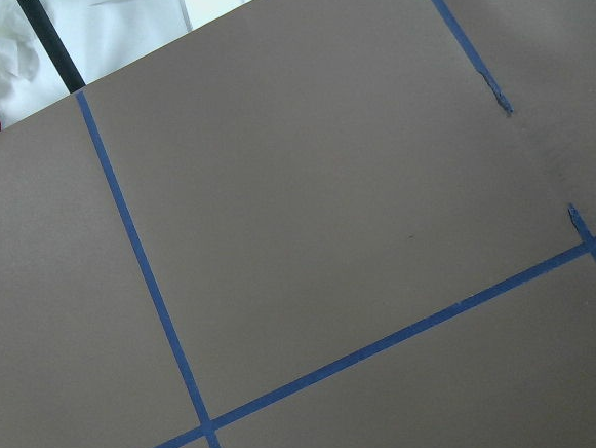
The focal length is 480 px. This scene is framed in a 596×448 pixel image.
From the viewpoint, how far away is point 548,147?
46.6 centimetres

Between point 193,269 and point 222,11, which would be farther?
point 222,11

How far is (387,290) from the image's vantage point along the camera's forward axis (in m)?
0.46

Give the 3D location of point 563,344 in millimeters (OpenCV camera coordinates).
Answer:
(240, 109, 427)

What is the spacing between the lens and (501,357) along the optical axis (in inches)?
17.05

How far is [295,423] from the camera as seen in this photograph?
44.8cm

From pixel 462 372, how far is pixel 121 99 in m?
0.46

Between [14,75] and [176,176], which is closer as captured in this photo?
[176,176]

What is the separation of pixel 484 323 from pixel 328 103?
0.27 m

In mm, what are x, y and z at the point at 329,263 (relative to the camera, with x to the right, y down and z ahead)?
(32, 39, 474)

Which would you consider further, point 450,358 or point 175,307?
point 175,307

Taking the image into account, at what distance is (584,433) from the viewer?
410 millimetres

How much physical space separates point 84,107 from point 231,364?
13.26 inches

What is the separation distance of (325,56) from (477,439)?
0.41 meters

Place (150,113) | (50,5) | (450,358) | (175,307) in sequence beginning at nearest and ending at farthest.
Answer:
(450,358) < (175,307) < (150,113) < (50,5)

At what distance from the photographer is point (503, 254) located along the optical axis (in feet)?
1.48

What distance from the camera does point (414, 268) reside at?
46.1cm

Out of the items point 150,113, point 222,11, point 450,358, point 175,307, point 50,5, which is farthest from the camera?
point 50,5

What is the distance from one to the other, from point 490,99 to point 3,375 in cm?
58.2

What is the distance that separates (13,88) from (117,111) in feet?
0.81

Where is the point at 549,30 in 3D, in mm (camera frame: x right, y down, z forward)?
(257, -198, 490)

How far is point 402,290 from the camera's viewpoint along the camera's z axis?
0.46 m

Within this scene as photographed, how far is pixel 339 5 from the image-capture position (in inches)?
20.92
